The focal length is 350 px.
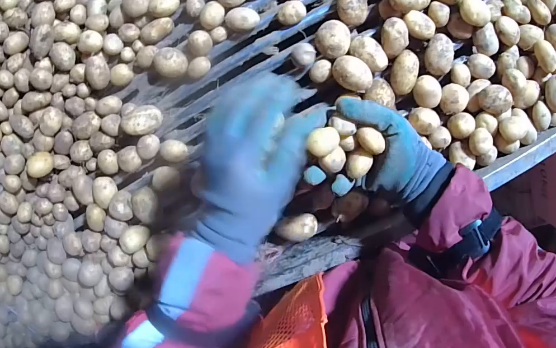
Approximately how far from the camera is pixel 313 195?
19.86 inches

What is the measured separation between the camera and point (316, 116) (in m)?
0.347

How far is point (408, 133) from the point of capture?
0.339 meters

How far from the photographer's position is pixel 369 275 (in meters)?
0.390

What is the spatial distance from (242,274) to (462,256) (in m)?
0.235

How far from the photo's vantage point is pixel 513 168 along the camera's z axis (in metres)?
0.409

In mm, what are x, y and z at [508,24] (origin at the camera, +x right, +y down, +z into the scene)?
(341, -214, 380)

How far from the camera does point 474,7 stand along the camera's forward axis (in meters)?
0.375

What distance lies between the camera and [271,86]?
1.029 feet

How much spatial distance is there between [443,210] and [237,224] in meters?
0.213

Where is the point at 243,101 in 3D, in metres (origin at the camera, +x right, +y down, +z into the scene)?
(-0.030, -0.065, 0.303)

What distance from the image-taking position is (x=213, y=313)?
0.296 meters

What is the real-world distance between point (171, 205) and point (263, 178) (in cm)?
28.5

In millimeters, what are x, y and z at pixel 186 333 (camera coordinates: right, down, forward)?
(-86, 157, 304)

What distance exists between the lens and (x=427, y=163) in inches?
13.89

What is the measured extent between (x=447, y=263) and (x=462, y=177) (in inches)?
3.77

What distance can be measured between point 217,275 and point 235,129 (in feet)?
0.426
